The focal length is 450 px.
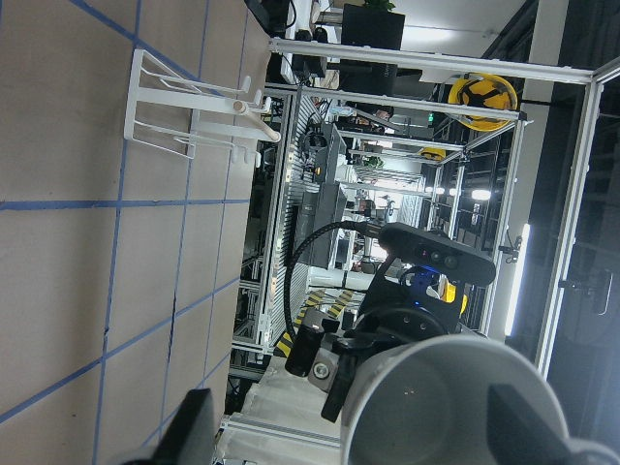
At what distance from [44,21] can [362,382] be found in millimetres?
502

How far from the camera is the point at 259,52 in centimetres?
123.9

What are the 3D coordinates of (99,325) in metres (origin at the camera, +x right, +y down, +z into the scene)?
(-0.317, 0.135, 0.668)

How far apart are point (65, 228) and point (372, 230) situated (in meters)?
0.41

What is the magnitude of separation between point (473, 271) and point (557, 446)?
0.22 m

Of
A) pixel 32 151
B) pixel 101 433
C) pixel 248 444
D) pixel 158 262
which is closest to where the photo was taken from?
pixel 32 151

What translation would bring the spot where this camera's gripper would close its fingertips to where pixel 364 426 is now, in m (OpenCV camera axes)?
(0.015, 0.045, 0.078)

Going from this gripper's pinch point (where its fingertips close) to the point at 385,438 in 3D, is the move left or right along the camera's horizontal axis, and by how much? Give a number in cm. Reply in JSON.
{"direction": "right", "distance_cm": 2.6}

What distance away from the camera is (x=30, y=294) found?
0.52 metres

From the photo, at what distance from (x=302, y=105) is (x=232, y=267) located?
3.208ft

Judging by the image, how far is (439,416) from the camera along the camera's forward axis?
0.24 m

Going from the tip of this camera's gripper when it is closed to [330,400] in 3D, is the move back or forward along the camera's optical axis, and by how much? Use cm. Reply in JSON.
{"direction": "forward", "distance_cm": 6.4}

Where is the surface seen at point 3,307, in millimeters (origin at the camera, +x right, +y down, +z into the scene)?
(-331, 78, 479)

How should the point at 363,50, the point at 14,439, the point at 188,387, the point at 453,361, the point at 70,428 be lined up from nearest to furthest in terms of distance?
the point at 453,361 → the point at 14,439 → the point at 70,428 → the point at 188,387 → the point at 363,50

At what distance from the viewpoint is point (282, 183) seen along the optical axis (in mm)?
1951

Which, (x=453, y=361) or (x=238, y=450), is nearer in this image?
(x=453, y=361)

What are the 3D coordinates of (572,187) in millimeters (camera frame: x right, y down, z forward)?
(712, -129, 1232)

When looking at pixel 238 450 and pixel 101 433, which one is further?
pixel 238 450

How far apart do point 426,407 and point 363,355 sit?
4.2 centimetres

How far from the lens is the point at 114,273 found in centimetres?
68.8

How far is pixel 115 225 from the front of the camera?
2.189ft

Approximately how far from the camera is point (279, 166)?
194.7 cm

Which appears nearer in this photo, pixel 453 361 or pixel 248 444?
pixel 453 361

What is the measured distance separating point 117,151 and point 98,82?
10.1cm

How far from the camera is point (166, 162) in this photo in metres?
0.79

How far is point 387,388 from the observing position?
24.0cm

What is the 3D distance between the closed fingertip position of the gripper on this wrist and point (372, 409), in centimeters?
9.0
